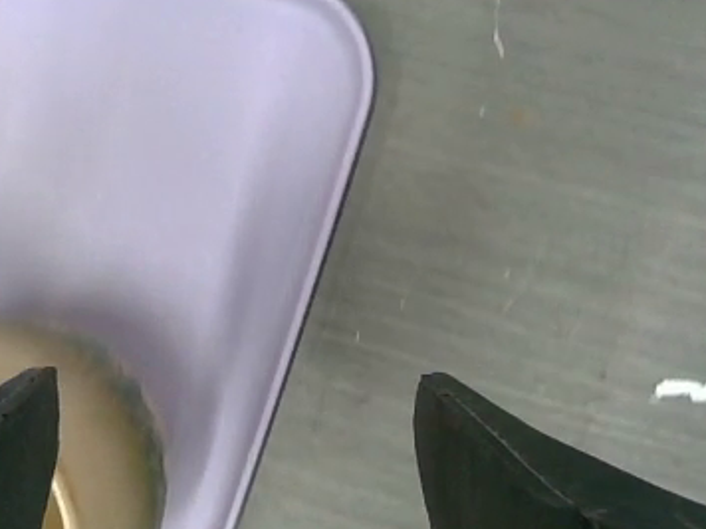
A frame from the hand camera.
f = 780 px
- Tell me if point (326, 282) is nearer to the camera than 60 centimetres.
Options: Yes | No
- Yes
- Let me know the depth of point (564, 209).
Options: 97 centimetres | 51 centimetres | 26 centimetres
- 26 centimetres
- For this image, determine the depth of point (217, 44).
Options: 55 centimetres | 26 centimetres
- 26 centimetres
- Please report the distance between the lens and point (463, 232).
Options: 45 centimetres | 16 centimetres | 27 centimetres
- 27 centimetres
